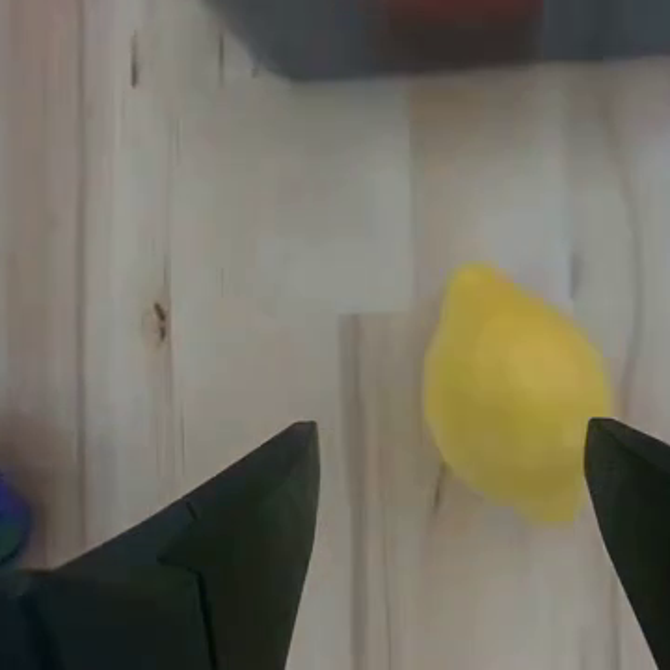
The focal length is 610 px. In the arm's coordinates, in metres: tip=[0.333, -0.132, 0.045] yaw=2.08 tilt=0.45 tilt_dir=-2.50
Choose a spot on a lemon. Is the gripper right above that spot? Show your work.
Lemon: pixel (516, 417)
Where the gripper would land: (447, 423)
Gap right in the image ≈ 0.014 m
Gap up in the image ≈ 0.004 m
Image right, in the arm's axes = (cos(yaw), sin(yaw)) = (cos(2.08), sin(2.08)) = (-0.487, 0.873)
Image up, in the arm's axes = (-sin(yaw), cos(yaw)) = (-0.873, -0.487)
Move = gap right * image right + gap up * image up = 0.014 * (-0.487, 0.873) + 0.004 * (-0.873, -0.487) = (-0.010, 0.010) m
New position = tip + move = (0.333, -0.132) + (-0.010, 0.010) = (0.323, -0.122) m
Length of the move = sqrt((-0.010)^2 + 0.010^2) = 0.014 m
Lined up (within 0.02 m)? 0.014 < 0.02, so yes
